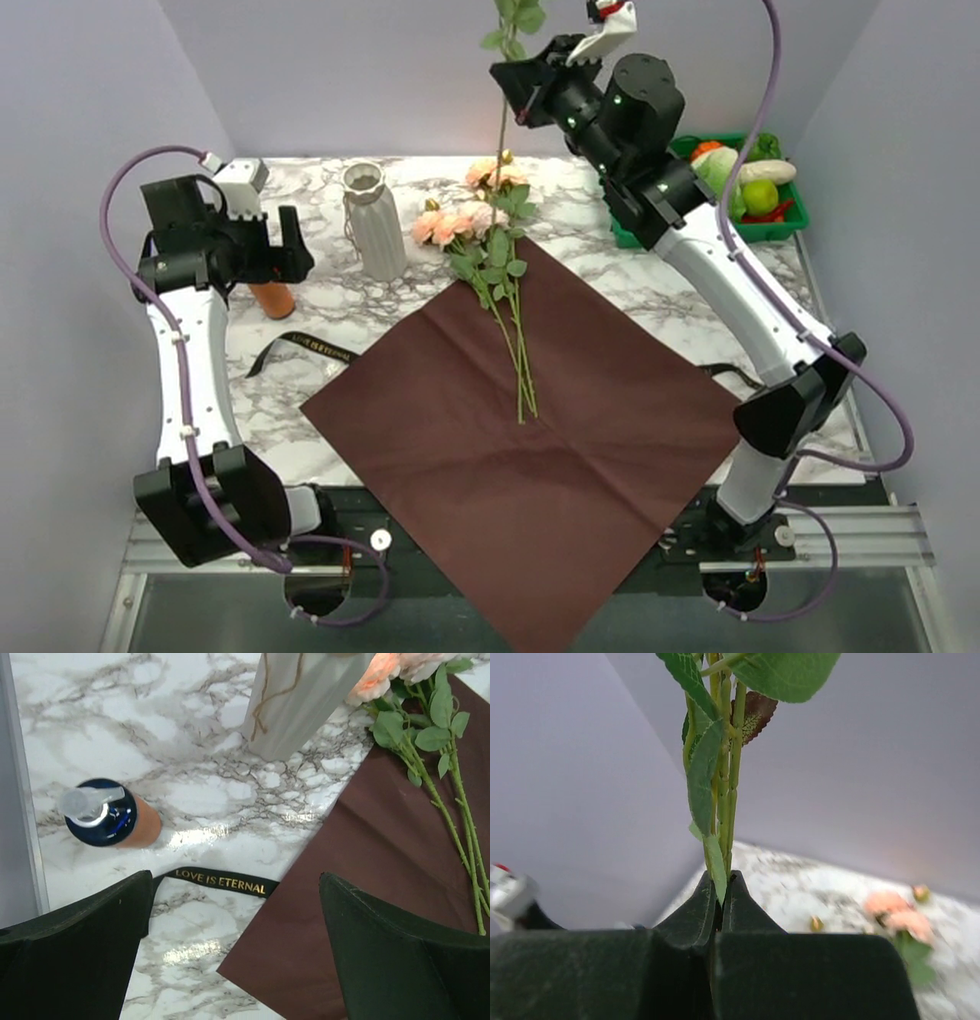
measured depth of the orange bottle at pixel x=115, y=815 - 0.22 metres.
the black ribbon at pixel x=222, y=881 observed depth - 0.38 metres.
closest between the spot at x=103, y=745 and the white ribbed vase at pixel x=294, y=698 - The white ribbed vase at pixel x=294, y=698.
line length the black ribbon at pixel x=222, y=881 to the spot at x=170, y=749 - 0.18 metres.
the spread dark red paper at pixel x=375, y=875 distance to camera - 0.40 metres.
the spot at x=72, y=828 depth estimate - 0.23 metres.
measured distance the spread dark red paper at pixel x=375, y=875 to the orange bottle at pixel x=115, y=815 - 0.33 metres.
